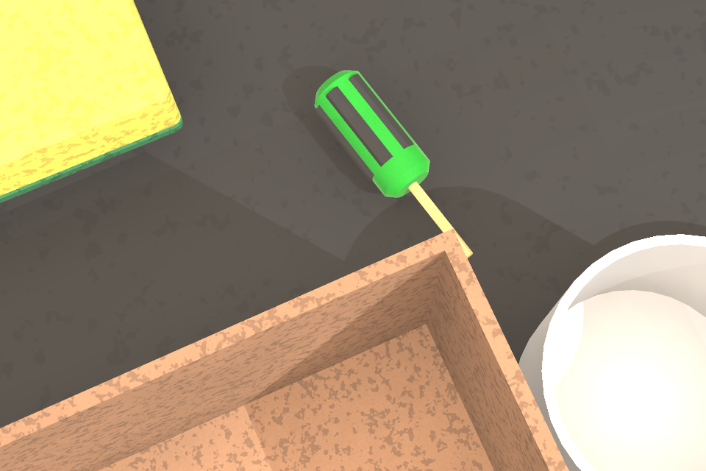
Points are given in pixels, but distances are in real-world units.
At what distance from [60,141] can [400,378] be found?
0.140 meters

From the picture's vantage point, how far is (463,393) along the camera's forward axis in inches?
16.45

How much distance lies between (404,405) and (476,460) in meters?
0.030

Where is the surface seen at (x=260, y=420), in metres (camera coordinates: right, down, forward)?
(-0.031, 0.063, 0.432)

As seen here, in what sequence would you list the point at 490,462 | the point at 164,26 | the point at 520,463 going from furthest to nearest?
1. the point at 164,26
2. the point at 490,462
3. the point at 520,463

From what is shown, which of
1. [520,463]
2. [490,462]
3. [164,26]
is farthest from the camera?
[164,26]

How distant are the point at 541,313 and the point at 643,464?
6.1 centimetres

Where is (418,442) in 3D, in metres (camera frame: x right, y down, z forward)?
(0.022, 0.070, 0.430)

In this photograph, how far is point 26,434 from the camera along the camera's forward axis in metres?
0.316

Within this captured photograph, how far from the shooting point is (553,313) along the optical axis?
370mm

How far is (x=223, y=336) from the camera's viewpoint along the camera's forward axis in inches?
12.63

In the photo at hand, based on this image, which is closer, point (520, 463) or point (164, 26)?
point (520, 463)

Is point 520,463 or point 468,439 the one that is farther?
point 468,439

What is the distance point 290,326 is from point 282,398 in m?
0.107

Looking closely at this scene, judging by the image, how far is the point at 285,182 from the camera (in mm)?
454

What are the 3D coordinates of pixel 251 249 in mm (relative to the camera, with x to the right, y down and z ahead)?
(-36, 5, 449)

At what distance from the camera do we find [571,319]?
437mm

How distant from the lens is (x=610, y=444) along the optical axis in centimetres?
42.7

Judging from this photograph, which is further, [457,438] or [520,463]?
[457,438]

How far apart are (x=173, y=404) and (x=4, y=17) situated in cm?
15.3

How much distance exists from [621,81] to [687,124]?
0.028m

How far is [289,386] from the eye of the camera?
17.11 inches

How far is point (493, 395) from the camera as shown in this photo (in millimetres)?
352
